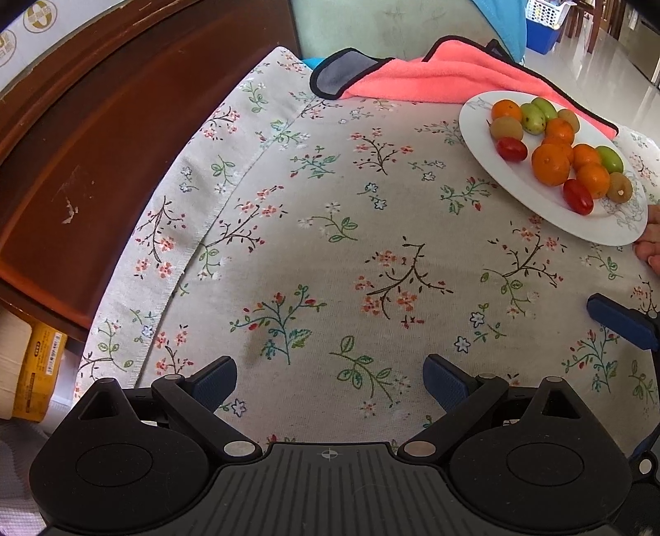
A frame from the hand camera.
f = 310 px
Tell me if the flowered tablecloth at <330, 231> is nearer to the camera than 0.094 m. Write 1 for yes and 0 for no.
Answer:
0
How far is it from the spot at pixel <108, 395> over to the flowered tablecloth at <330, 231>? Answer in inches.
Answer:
Straight line: 6.3 in.
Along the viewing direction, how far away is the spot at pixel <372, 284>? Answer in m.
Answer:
Depth: 0.179 m.
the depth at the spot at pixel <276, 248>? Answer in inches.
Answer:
I'd estimate 7.9 in.
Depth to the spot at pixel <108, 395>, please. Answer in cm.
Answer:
7.5 cm or so.
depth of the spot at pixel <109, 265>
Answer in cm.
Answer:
Its depth is about 19.1 cm.
